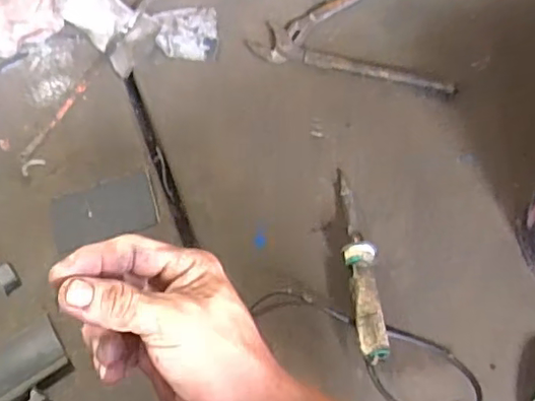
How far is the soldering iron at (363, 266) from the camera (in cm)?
60.3
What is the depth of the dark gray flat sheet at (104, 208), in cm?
65.9
